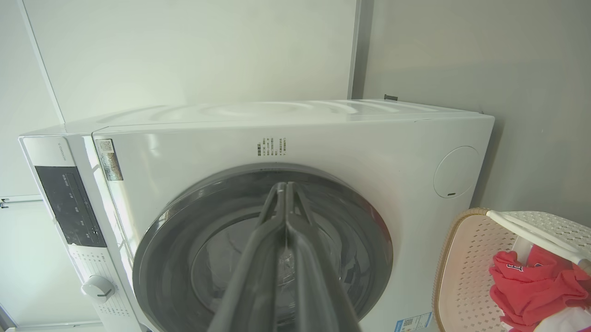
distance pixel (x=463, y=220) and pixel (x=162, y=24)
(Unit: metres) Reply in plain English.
They're about 1.085 meters apart.

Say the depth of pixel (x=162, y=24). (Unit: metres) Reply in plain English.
0.801 meters.

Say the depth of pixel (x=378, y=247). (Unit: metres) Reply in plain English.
Close to 0.454 meters.

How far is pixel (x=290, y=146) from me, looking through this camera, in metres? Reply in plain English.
0.393 meters or so.

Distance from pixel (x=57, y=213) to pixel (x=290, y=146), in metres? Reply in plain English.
0.463 meters

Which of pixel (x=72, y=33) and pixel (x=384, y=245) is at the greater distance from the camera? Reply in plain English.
My answer is pixel (x=72, y=33).

